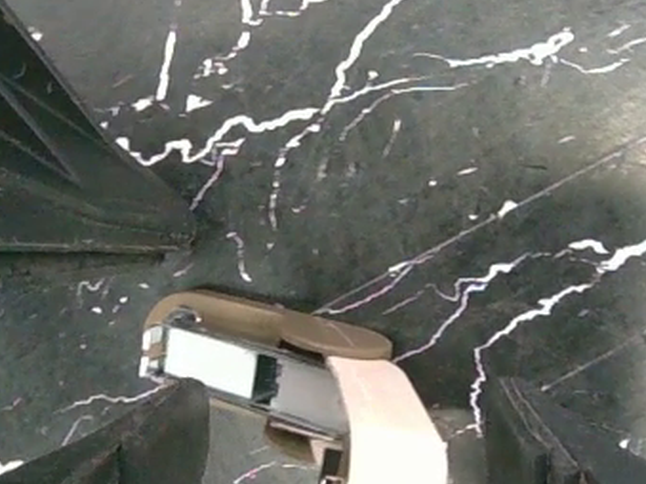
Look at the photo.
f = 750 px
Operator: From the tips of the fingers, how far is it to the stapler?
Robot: 1.4 cm
